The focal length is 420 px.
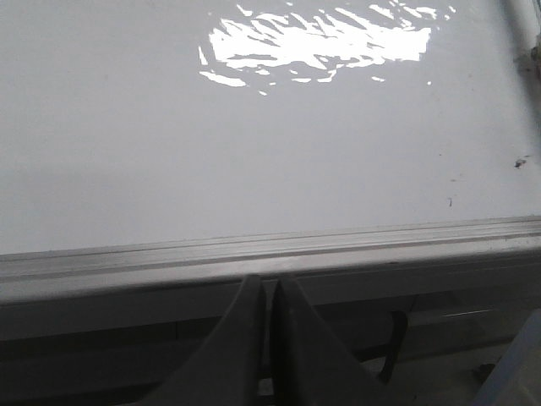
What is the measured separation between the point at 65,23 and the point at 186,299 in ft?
0.46

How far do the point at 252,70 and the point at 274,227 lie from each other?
8.1cm

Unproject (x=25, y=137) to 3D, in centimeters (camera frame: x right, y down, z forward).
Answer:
(-10.9, -2.2, 18.7)

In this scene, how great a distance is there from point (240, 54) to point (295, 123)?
4.5 centimetres

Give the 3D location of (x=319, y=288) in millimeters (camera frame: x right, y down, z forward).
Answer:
(23, 48, 198)

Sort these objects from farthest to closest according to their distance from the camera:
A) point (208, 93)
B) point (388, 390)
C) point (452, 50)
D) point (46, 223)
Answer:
point (452, 50)
point (208, 93)
point (46, 223)
point (388, 390)

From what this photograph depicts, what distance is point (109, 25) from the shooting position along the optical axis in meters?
0.20

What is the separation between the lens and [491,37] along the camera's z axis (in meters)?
0.24

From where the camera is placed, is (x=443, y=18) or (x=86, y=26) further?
(x=443, y=18)

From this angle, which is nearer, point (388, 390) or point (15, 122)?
point (388, 390)

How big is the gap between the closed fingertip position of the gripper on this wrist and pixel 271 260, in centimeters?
7.5

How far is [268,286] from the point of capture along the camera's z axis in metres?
0.10

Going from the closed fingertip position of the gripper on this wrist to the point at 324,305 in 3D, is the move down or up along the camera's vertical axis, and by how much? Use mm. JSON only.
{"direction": "down", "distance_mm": 28}

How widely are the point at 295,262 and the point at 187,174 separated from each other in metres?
0.07

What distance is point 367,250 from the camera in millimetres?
206

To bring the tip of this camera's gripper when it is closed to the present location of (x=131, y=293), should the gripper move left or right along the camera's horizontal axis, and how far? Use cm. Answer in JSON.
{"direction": "left", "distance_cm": 5.8}

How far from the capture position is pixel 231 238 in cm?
19.6

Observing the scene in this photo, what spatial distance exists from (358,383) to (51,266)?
153 millimetres

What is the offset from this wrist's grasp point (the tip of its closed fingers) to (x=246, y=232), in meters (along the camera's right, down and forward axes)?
(-0.011, -0.011, 0.083)

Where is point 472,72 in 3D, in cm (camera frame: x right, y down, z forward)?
(11.3, -6.4, 23.6)

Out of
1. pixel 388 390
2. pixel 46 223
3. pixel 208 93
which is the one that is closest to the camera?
pixel 388 390

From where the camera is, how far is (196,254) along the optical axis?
190 millimetres

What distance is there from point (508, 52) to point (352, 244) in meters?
0.15

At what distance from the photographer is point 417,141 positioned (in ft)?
0.73

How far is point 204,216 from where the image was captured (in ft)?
0.64

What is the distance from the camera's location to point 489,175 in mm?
227

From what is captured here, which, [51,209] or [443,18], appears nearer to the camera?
[51,209]
